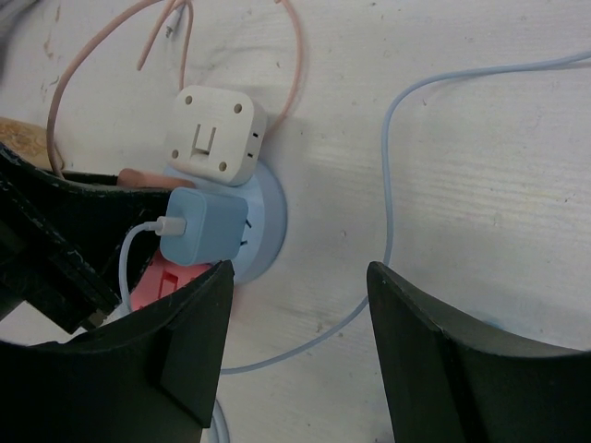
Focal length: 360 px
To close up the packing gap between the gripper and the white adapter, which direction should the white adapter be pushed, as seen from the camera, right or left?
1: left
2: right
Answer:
2
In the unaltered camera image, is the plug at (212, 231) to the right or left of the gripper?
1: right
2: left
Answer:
2
